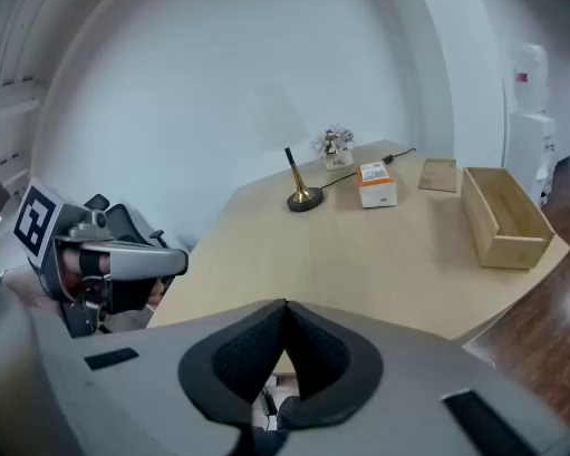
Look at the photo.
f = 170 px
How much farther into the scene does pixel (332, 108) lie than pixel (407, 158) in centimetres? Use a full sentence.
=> Behind pixel (407, 158), at a greater camera distance, sits pixel (332, 108), by 21.7 centimeters.
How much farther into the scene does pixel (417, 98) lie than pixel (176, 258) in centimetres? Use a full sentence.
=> Behind pixel (176, 258), at a greater camera distance, sits pixel (417, 98), by 51.8 centimeters.
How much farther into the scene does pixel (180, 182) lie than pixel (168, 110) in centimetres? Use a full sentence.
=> Behind pixel (168, 110), at a greater camera distance, sits pixel (180, 182), by 26.5 centimeters.
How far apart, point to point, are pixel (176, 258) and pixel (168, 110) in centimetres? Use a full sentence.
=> The distance from pixel (176, 258) to pixel (168, 110) is 112.8 centimeters.
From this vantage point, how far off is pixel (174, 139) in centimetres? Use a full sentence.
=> Measured from the camera, pixel (174, 139) is 86.5 centimeters away.
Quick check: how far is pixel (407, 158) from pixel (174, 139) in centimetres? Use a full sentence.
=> Going straight from pixel (407, 158) to pixel (174, 139) covers 124.8 centimeters.
